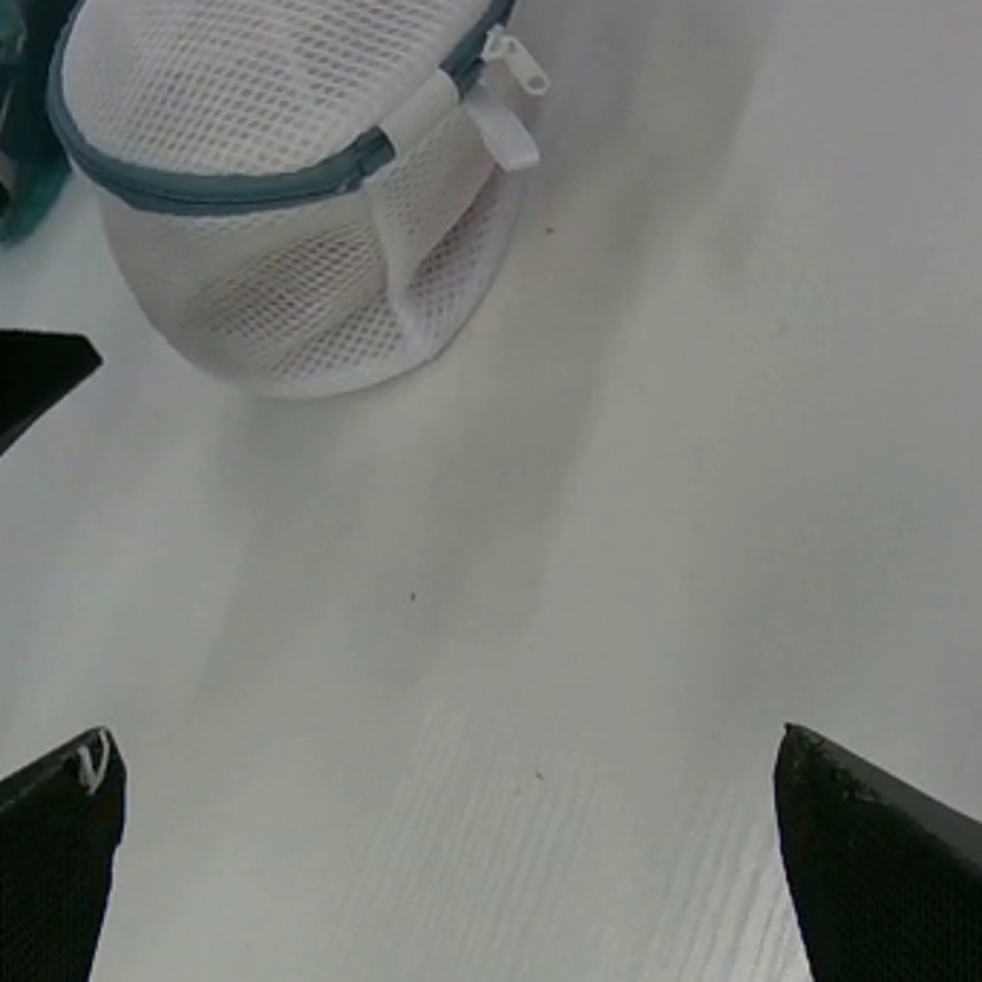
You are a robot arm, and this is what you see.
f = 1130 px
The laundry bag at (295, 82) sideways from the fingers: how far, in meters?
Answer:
left by 0.041
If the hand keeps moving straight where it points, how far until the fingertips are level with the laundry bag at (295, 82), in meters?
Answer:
0.225
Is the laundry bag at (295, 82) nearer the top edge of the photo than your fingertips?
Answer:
yes
